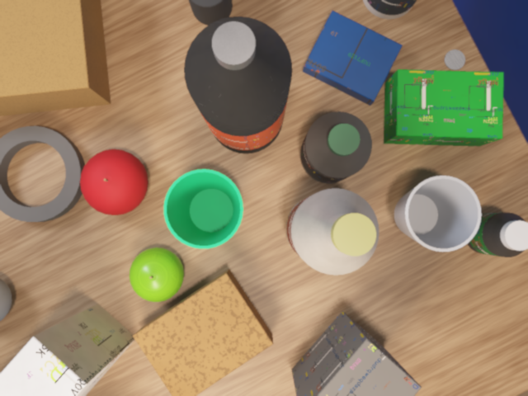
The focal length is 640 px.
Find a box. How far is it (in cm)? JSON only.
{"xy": [205, 337], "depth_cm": 67.9}
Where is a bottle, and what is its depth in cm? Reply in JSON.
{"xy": [240, 82], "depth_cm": 47.0}
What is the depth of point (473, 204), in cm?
64.2
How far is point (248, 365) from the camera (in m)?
0.74
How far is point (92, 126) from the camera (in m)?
0.75
